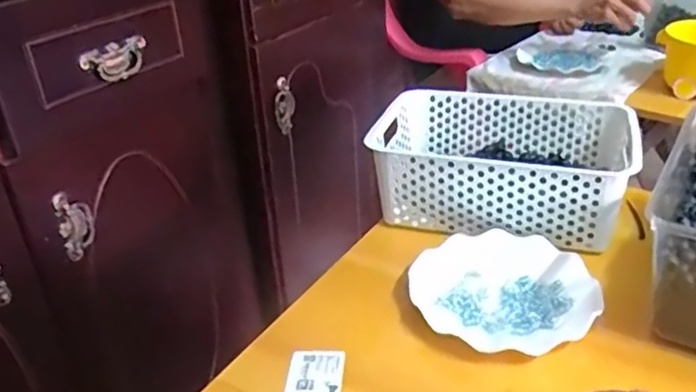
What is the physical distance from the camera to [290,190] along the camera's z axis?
108.7cm

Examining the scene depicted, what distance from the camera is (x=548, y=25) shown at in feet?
4.73

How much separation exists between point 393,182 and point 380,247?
77 mm

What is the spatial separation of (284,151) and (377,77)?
580mm

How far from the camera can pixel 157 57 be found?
79.8 centimetres

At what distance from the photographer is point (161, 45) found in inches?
31.37

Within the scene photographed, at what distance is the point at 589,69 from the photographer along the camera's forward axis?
47.01 inches

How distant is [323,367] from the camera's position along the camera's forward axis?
23.10 inches

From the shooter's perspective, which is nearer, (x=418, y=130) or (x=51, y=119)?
(x=51, y=119)

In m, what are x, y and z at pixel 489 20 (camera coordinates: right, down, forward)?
(0.301, -0.371, 1.297)

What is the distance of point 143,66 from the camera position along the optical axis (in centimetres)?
78.0

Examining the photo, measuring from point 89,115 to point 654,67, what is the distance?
1.02 m

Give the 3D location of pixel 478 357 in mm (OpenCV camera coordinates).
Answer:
(121, 149, 578)

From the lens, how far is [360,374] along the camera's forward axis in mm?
582

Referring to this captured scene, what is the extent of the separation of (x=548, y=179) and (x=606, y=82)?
1.948ft

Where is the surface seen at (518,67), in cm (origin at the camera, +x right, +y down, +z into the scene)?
(34.4, -25.9, 123.3)

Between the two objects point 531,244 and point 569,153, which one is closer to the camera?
point 531,244

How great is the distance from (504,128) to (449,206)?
19.7 centimetres

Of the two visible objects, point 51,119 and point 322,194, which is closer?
point 51,119

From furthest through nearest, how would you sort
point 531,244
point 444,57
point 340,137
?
point 444,57, point 340,137, point 531,244

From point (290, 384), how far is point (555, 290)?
0.29 metres

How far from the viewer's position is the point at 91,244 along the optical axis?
810 millimetres

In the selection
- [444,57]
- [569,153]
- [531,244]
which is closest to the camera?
[531,244]
